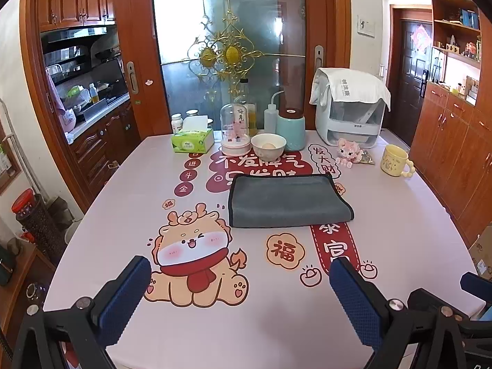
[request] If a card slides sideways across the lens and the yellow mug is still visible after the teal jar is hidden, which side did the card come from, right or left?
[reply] Left
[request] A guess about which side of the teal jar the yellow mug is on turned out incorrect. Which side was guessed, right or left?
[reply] Left
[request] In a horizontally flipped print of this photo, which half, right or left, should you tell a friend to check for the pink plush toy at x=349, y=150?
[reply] Left
